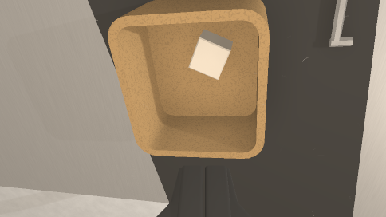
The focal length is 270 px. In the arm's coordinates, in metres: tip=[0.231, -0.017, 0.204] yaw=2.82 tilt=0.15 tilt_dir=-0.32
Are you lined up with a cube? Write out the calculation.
Cube: at (210, 54)
Spot straight below the gripper: (230, 61)
Error right in the picture ≈ -0.016 m
Error up in the picture ≈ 0.016 m
Picture right, in the arm's axes = (cos(yaw), sin(yaw)) = (cos(2.82), sin(2.82)) = (-0.949, 0.316)
Picture up, in the arm's axes = (-sin(yaw), cos(yaw)) = (-0.316, -0.949)
Move = error right × picture right + error up × picture up = -0.016 × (-0.949, 0.316) + 0.016 × (-0.316, -0.949) = (0.010, -0.020) m
Goal = tip + move = (0.231, -0.017) + (0.010, -0.020) = (0.241, -0.037) m
Length of the move = √(0.010² + (-0.020)²) = 0.022 m
Lined up (within 0.02 m)? 0.022 ≥ 0.02, so no
